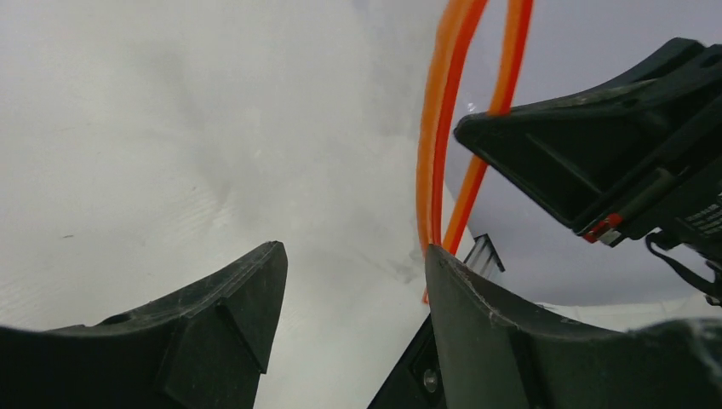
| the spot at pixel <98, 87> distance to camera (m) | 0.321 |
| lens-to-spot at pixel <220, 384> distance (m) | 0.087 |
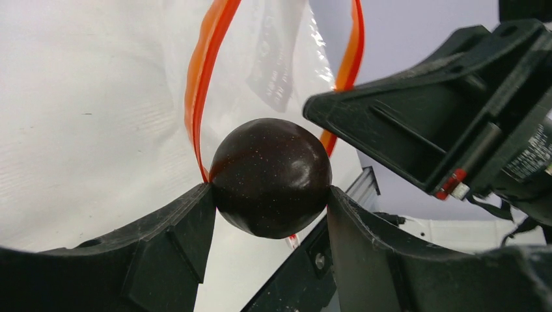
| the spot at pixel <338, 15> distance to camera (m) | 0.722 |
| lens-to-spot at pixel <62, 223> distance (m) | 0.254 |
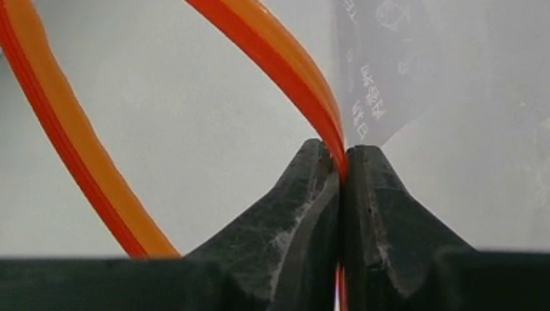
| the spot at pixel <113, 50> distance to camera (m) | 0.440 |
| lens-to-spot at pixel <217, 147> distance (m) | 0.400 |
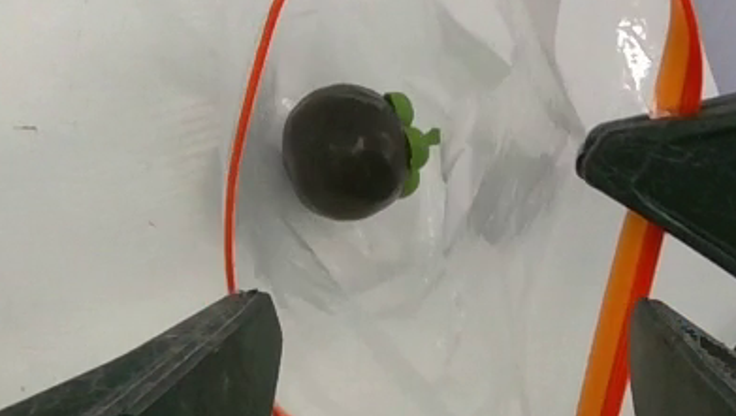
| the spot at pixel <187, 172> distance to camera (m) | 0.385 |
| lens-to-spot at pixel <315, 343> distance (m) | 0.407 |
